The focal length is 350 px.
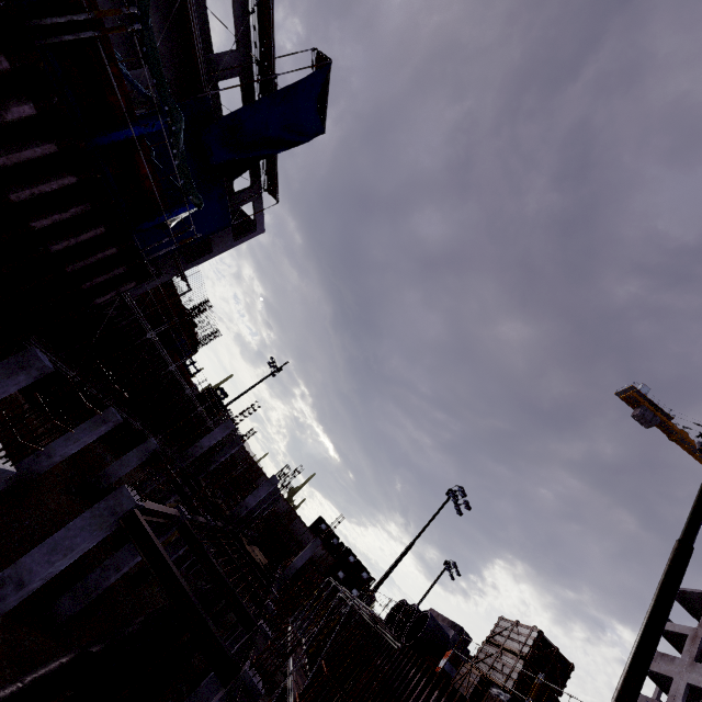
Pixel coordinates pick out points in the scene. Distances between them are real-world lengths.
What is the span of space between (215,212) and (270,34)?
9471 millimetres

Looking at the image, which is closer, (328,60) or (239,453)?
(328,60)

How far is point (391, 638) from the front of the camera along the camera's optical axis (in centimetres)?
1427

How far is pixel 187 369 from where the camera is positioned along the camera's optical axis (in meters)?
30.6

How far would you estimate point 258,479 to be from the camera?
52.8 m

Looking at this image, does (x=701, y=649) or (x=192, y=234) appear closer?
(x=192, y=234)

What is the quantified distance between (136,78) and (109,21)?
13.6ft

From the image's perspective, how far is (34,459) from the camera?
13.0 metres

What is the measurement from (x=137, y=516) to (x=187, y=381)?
75.6ft

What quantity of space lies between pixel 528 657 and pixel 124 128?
15.4 m

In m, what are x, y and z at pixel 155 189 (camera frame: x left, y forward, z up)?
(3.75, 6.72, 3.10)

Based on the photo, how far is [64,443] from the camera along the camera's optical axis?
13.4m

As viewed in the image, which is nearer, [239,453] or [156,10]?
[156,10]

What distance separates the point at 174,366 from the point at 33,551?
1511 centimetres

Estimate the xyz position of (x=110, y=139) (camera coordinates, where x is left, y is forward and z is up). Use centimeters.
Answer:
(408, 594, 357)

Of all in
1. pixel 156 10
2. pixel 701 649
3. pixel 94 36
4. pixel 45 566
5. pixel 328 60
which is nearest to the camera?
pixel 94 36

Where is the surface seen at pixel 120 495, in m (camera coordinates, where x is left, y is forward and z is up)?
(5.66, 8.60, -3.53)

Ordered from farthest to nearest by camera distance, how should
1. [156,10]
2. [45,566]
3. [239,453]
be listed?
[239,453] → [156,10] → [45,566]

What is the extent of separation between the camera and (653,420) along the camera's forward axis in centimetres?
4991

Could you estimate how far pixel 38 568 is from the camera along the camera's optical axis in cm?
771

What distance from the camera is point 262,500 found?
27094 mm

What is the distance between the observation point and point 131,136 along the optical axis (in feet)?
20.1

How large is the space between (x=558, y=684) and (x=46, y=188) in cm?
1578
